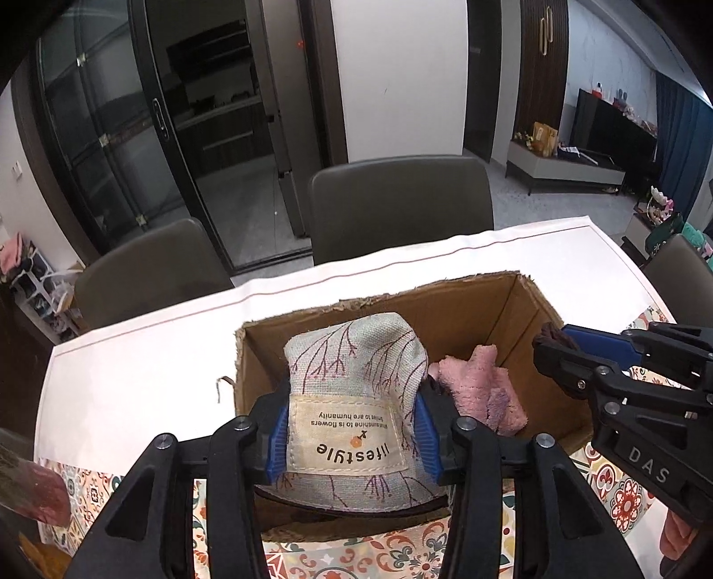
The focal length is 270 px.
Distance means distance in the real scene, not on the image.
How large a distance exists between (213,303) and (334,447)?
0.401m

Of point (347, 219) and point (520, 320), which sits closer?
point (520, 320)

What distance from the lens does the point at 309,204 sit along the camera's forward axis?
0.451m

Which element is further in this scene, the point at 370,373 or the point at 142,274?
the point at 142,274

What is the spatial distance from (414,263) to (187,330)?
14.91 inches

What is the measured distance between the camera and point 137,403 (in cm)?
29.8

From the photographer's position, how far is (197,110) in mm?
2117

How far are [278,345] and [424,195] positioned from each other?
0.402 metres

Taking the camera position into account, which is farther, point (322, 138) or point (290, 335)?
point (322, 138)

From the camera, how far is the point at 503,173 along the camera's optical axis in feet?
7.202

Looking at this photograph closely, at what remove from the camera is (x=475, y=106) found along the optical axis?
2.238 metres

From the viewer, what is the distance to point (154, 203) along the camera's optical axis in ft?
3.605

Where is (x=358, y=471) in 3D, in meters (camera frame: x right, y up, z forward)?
(0.002, -0.054, 0.077)

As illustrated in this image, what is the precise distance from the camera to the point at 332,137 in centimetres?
99.8

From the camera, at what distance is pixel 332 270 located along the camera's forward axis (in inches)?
16.89

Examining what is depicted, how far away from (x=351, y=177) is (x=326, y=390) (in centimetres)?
43.0

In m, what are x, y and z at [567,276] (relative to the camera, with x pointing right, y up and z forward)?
(0.386, 0.048, 0.383)

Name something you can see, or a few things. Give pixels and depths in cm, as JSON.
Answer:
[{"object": "grey printed fabric pouch", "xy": [357, 356], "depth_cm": 9.5}]
